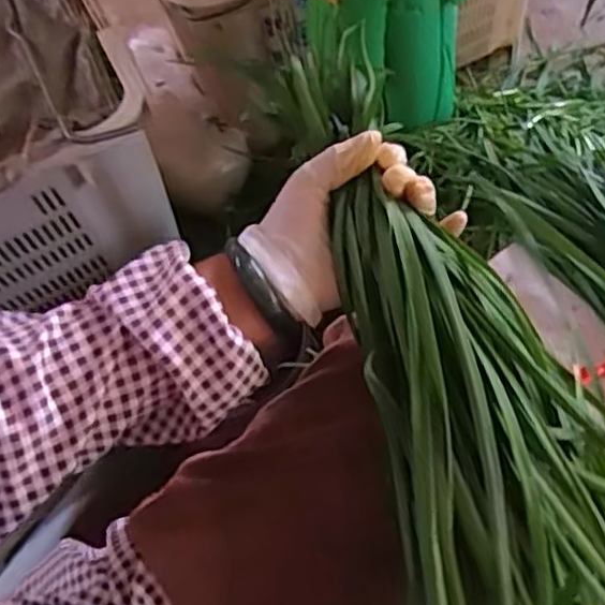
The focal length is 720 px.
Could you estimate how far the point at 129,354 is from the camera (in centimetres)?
43.6

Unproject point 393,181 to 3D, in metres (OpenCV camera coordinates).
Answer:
(0.057, -0.075, 0.440)

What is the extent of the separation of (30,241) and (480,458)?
26.23 inches

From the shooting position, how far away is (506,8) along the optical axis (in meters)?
1.140

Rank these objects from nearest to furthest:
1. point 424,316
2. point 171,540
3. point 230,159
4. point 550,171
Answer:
point 424,316 < point 171,540 < point 550,171 < point 230,159

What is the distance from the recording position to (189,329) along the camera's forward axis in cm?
43.1

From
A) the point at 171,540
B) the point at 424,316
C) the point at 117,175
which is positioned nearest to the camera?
the point at 424,316

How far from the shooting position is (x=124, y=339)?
435 millimetres

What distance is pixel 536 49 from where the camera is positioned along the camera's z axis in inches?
48.03

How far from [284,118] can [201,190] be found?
2.074 feet

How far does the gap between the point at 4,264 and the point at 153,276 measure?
1.752 feet

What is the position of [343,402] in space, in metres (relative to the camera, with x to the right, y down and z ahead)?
(0.028, 0.064, 0.476)

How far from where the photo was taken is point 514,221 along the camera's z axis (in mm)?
724

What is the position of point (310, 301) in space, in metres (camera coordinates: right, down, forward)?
(0.006, -0.001, 0.461)

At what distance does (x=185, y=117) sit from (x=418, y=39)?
43.0 centimetres

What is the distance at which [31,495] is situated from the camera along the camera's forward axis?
0.426m

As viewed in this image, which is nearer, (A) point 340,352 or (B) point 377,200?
(B) point 377,200

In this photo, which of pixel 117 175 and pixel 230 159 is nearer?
pixel 117 175

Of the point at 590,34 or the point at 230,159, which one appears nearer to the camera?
the point at 230,159

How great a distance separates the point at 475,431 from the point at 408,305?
83 mm

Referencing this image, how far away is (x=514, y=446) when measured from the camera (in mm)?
414

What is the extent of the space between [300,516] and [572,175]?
1.571ft

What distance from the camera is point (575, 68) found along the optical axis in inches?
47.50
